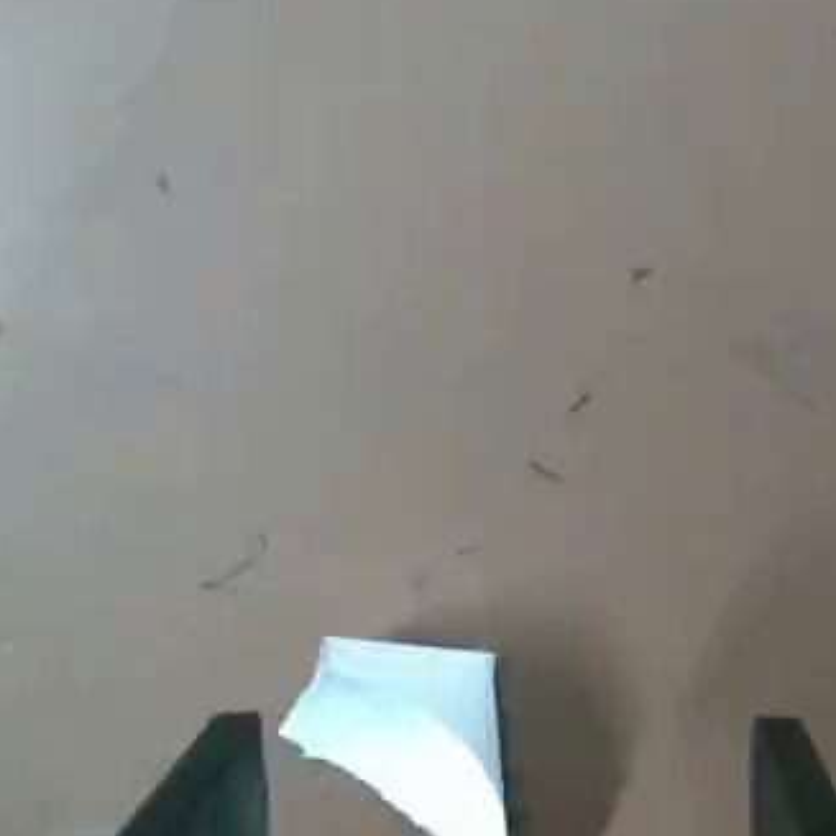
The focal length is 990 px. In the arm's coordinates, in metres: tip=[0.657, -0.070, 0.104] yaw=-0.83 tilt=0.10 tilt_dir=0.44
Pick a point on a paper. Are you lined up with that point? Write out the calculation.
Paper: at (397, 712)
Spot straight below the gripper: (525, 601)
Offset right in the picture ≈ -0.032 m
Offset up in the picture ≈ -0.023 m
Picture right, in the arm's axes = (cos(yaw), sin(yaw)) = (cos(-0.83), sin(-0.83)) = (0.675, -0.738)
Picture up, in the arm's axes = (-sin(yaw), cos(yaw)) = (0.738, 0.675)
Move = offset right · picture right + offset up · picture up = -0.032 · (0.675, -0.738) + (-0.023) · (0.738, 0.675) = (-0.039, 0.008) m
Goal = tip + move = (0.657, -0.070) + (-0.039, 0.008) = (0.618, -0.062) m
Distance to move = √((-0.039)² + 0.008²) = 0.040 m
Lined up (within 0.02 m)? 0.040 ≥ 0.02, so no
